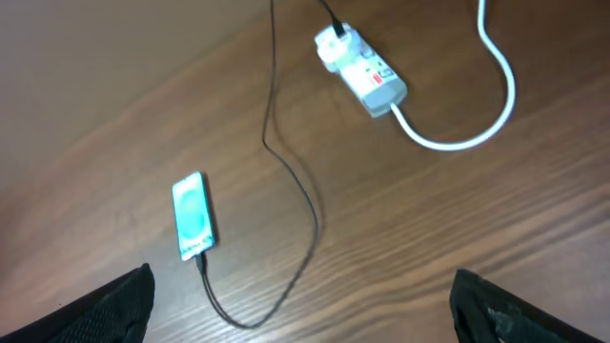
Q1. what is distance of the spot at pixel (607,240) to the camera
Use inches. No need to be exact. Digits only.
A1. 12

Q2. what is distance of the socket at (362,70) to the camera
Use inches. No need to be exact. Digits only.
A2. 19

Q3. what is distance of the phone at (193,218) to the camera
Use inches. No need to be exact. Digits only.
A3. 21

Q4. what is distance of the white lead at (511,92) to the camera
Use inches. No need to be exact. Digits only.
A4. 16

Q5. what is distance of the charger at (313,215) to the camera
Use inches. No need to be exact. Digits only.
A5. 18

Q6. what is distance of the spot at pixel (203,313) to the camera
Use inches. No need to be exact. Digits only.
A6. 18

